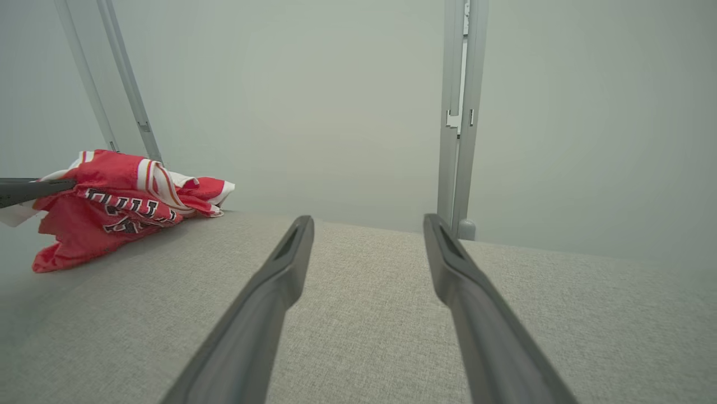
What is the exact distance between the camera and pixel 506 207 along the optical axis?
0.56 m

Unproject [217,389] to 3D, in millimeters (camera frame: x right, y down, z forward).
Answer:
(-27, 37, 53)

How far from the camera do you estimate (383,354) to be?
21.3cm

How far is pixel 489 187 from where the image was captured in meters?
0.56

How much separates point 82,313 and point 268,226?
23.2 centimetres

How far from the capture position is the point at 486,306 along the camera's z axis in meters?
0.07

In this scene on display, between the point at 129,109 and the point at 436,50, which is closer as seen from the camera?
the point at 436,50

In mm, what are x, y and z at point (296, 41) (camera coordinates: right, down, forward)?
(-129, -337, 572)

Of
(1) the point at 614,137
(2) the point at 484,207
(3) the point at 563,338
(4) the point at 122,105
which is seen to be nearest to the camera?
(3) the point at 563,338

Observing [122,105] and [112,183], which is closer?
[112,183]

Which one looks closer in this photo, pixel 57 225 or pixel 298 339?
pixel 298 339

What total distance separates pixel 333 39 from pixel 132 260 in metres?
0.51

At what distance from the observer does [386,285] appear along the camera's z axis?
0.938 feet

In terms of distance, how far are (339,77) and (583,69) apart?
1.391ft

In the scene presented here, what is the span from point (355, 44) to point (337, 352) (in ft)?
1.74

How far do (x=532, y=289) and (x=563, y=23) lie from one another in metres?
0.41

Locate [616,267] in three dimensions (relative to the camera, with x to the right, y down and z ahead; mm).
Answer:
(289, 73, 296)

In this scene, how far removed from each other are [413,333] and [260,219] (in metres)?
0.33

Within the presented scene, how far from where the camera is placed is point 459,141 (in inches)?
21.36

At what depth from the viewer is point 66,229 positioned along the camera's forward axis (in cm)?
33.7

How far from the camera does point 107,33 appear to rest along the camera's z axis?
71.2 centimetres

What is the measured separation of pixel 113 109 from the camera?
79.6 cm

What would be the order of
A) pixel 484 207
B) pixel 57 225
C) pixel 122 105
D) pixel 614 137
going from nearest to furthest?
1. pixel 57 225
2. pixel 614 137
3. pixel 484 207
4. pixel 122 105
